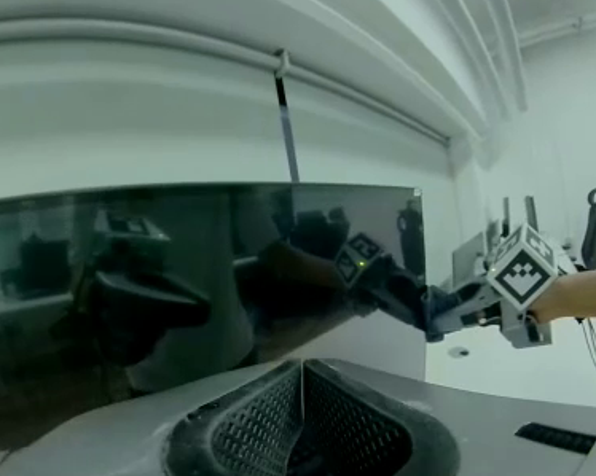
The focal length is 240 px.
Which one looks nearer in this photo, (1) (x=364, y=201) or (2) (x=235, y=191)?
(2) (x=235, y=191)

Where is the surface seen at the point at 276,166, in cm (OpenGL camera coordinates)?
(-6.5, 21.8, -71.3)

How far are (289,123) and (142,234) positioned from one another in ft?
2.443

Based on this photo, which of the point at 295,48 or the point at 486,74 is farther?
the point at 486,74

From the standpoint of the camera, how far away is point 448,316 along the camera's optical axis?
0.316 metres

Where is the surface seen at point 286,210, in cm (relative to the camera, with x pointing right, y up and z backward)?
(-0.9, 2.1, -18.1)

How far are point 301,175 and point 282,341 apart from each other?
0.663 metres

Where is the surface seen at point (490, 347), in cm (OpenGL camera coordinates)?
(58.6, -33.3, -58.2)

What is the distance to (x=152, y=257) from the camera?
132 millimetres

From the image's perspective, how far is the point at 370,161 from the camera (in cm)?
103.2

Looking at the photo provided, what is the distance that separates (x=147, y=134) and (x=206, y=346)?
54.7 cm

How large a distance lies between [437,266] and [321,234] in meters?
1.552

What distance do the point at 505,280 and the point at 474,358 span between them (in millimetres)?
502

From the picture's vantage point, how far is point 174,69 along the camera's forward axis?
527mm

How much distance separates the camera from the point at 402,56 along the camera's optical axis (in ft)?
3.199

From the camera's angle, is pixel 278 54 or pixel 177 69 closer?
pixel 177 69

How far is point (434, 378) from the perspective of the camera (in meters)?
0.531

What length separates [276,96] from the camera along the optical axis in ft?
2.417

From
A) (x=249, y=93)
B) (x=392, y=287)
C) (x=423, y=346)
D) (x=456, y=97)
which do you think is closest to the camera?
(x=392, y=287)

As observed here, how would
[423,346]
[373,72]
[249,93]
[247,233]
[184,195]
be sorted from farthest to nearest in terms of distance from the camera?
1. [373,72]
2. [249,93]
3. [423,346]
4. [247,233]
5. [184,195]

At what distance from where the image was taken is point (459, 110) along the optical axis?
157.0cm

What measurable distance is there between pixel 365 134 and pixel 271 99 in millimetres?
502

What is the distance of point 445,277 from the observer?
1540mm
